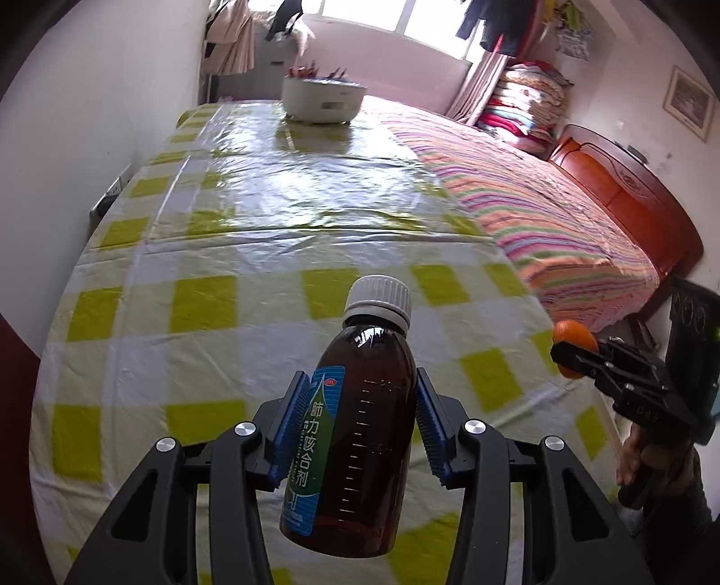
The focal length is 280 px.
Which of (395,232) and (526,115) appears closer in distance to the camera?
(395,232)

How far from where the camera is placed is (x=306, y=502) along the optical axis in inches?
2.63

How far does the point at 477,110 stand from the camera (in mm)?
2099

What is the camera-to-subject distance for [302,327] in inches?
8.21

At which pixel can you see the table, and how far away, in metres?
(135,252), 0.207 metres

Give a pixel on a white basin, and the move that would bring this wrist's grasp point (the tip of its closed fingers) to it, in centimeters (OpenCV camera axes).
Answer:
[322, 99], offset (-8.9, -51.8, 38.4)

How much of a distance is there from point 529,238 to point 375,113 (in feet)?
2.655

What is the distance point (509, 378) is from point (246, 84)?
7.242 ft

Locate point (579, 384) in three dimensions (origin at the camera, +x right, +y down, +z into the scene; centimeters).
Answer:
(25.8, 9.3, 24.0)

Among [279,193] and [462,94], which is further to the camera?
[462,94]

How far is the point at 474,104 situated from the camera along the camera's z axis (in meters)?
2.087

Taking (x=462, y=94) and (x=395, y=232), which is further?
(x=462, y=94)

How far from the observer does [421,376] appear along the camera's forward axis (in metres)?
0.106

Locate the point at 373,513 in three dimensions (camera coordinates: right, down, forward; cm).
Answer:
(0.4, 6.3, 6.7)

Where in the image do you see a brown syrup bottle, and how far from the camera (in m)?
(356, 432), 0.079 m

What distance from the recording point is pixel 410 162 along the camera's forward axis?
0.526 metres

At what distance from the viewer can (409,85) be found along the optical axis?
2072mm

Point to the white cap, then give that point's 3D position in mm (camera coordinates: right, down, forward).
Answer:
(379, 299), at (8, -2, 111)

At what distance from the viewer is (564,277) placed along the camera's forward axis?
1.399 ft

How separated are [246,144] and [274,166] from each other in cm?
12.2

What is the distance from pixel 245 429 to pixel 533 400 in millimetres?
248
